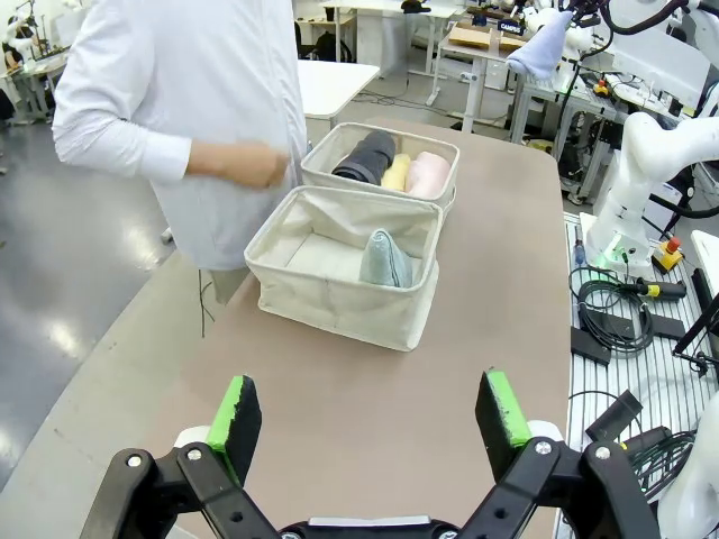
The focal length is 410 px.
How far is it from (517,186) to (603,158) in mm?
1703

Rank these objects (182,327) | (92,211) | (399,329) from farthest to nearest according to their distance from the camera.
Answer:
1. (92,211)
2. (182,327)
3. (399,329)

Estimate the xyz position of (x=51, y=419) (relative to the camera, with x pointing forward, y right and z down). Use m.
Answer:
(1.331, -1.343, 0.631)

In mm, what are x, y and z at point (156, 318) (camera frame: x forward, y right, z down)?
(1750, -950, 204)

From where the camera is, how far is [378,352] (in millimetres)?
631

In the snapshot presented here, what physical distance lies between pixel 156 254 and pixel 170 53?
174.1 cm

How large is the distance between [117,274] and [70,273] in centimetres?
36.4

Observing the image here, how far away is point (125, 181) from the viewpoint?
8.530 ft

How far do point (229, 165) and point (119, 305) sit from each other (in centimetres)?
156.1

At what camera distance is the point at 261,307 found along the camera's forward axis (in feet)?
2.23

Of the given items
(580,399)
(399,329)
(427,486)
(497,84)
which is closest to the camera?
(427,486)

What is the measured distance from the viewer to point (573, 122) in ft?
7.92

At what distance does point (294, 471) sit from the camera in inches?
19.56

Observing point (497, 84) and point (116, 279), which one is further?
point (497, 84)

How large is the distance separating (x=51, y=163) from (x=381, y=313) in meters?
3.81

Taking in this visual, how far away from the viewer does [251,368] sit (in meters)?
0.60

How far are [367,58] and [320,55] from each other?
0.55m

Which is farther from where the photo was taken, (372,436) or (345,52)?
(345,52)

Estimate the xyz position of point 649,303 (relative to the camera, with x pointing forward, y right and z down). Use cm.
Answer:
(87.6, 76.8, 7.5)

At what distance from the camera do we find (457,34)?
193.1cm

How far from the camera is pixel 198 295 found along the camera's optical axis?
6.087 ft

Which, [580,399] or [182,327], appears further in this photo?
[182,327]

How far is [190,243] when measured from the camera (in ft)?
2.61
